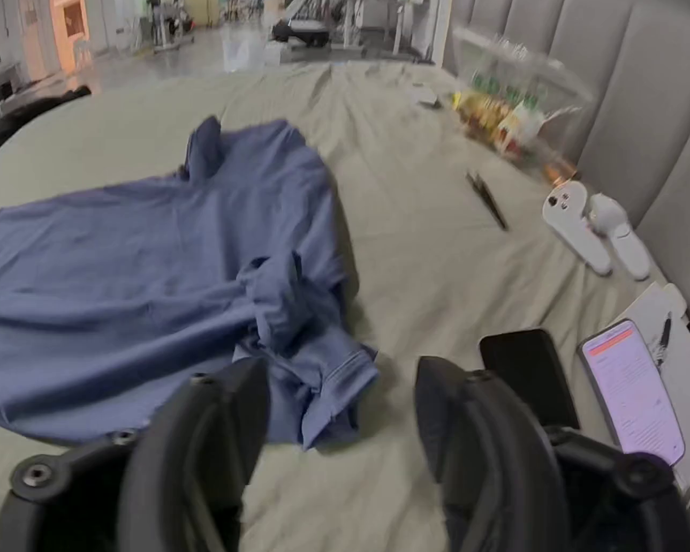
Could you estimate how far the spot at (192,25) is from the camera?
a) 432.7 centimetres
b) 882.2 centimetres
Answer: a
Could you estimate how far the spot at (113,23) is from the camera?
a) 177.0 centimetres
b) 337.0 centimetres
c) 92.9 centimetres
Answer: b
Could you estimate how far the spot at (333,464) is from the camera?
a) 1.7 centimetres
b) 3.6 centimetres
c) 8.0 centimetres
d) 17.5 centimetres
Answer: d
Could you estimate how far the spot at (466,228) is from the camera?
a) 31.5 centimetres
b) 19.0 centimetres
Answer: a
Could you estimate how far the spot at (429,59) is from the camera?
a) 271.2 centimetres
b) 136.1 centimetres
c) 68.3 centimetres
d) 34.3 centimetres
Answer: a
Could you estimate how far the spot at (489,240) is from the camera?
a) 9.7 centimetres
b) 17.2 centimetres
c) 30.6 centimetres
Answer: c
